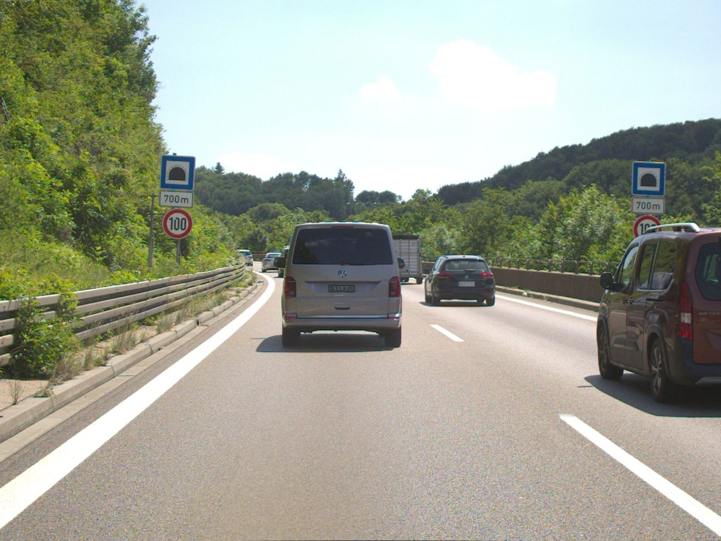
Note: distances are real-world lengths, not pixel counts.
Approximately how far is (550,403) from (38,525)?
7.86 metres

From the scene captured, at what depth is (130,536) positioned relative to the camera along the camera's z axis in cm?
817

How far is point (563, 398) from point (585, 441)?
3.64m

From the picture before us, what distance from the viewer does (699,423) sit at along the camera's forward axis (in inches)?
545

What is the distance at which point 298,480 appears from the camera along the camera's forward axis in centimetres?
1018

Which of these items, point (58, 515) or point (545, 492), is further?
point (545, 492)

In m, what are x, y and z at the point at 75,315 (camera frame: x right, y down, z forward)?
(-3.42, 0.54, 18.55)

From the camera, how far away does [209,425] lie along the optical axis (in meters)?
13.2

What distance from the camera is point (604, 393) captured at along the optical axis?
1652 cm

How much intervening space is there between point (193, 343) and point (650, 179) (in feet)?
57.9

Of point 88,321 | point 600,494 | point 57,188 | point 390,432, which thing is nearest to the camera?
point 600,494

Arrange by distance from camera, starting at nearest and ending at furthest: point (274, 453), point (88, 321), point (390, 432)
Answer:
1. point (274, 453)
2. point (390, 432)
3. point (88, 321)

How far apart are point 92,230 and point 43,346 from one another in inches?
1014

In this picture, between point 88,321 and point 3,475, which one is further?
point 88,321

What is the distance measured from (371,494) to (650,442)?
3697 millimetres

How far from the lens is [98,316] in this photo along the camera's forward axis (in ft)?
67.8

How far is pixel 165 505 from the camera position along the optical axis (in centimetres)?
913

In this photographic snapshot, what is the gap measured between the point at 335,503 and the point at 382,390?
24.7ft

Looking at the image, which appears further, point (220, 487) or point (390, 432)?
point (390, 432)

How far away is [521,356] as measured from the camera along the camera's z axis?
863 inches

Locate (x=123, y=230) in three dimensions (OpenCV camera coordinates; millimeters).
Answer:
(-6543, -1097, 42665)

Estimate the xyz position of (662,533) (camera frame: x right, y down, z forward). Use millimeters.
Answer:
(1652, 1427, 8443)

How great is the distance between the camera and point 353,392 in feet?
53.6
